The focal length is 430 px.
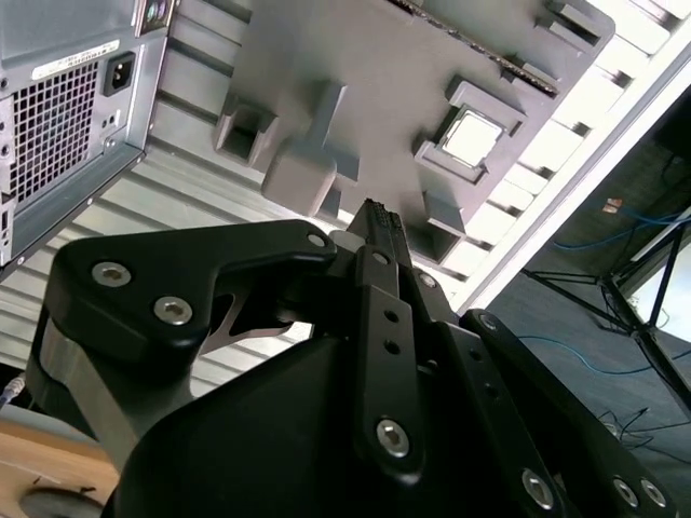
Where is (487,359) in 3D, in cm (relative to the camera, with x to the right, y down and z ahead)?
(3.2, 2.3, 9.4)

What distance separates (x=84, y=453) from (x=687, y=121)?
1.630 meters

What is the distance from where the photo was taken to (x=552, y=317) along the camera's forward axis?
156.3 centimetres

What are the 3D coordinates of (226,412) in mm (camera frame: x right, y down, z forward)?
(-18, 23, 63)

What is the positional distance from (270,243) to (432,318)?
4.5cm

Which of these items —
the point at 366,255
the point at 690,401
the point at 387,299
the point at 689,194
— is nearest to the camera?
the point at 387,299

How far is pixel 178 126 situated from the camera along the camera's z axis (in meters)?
0.337

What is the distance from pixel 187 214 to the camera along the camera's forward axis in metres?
0.385

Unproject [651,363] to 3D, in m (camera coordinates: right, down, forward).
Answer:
(0.781, 0.271, 1.074)

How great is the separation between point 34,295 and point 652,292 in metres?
1.501

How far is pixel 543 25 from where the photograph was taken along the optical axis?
0.872ft

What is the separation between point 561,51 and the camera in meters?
0.283

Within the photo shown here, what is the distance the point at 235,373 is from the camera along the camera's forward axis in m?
0.511

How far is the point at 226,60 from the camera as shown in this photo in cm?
30.7

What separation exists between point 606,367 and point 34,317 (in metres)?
1.897

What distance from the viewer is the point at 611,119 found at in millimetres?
312

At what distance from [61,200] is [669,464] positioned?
108.95 inches

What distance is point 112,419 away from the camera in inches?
2.69

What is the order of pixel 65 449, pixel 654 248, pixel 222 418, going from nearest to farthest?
pixel 222 418 < pixel 65 449 < pixel 654 248

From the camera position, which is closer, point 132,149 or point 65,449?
point 132,149

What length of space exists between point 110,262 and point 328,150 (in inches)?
10.50

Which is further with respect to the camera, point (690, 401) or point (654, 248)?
point (654, 248)

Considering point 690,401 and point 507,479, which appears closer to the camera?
point 507,479
